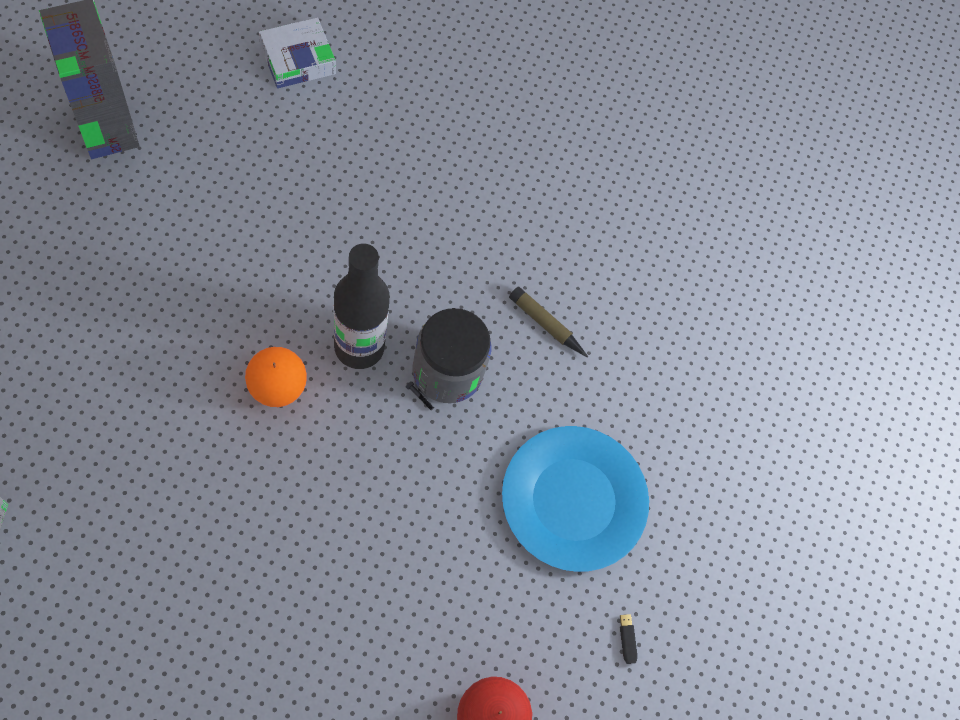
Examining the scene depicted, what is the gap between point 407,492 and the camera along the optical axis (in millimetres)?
1249

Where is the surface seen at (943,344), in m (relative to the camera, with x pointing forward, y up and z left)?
(1.406, 0.020, -0.593)

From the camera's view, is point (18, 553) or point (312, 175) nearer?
point (18, 553)

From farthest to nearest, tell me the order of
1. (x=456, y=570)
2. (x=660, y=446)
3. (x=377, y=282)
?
1. (x=660, y=446)
2. (x=456, y=570)
3. (x=377, y=282)

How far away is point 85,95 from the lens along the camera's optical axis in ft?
4.090

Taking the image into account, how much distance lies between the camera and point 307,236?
1.355m

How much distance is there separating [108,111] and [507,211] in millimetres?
494

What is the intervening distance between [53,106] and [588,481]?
2.663 feet

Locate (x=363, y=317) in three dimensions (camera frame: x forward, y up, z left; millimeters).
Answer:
(1166, 45, 124)

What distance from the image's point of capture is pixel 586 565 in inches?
48.35

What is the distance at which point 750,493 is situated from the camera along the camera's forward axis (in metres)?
1.299

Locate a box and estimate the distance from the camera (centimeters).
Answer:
[89, 77], 122.2 centimeters

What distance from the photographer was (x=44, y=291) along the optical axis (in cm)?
128.7

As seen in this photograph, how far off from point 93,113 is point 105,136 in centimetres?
5.0

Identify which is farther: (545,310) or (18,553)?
(545,310)

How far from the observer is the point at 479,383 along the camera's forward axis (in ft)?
4.196

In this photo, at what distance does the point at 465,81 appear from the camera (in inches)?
57.82

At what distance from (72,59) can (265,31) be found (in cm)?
29.1
